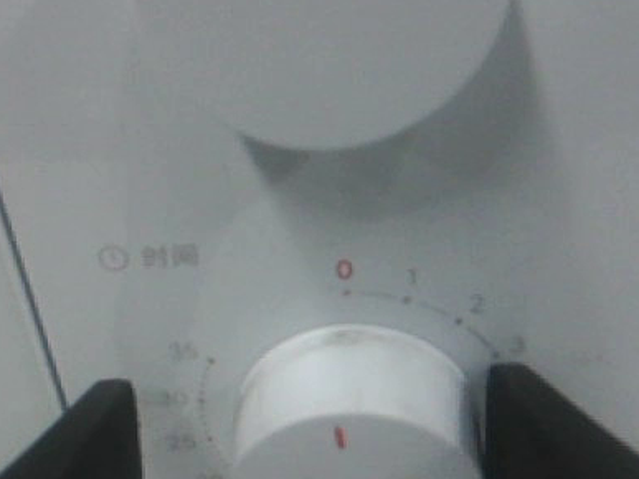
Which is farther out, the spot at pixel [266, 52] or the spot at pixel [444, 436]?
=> Between the spot at pixel [444, 436] and the spot at pixel [266, 52], the one that lies farther from the camera is the spot at pixel [444, 436].
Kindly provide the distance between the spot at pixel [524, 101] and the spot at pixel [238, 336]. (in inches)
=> The distance separating the spot at pixel [524, 101] and the spot at pixel [238, 336] is roughly 2.0 inches.
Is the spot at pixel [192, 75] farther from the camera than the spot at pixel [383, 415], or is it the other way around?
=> Of the spot at pixel [192, 75] and the spot at pixel [383, 415], the more distant from the viewpoint is the spot at pixel [383, 415].
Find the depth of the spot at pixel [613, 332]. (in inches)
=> The spot at pixel [613, 332] lies at roughly 4.6 inches from the camera.
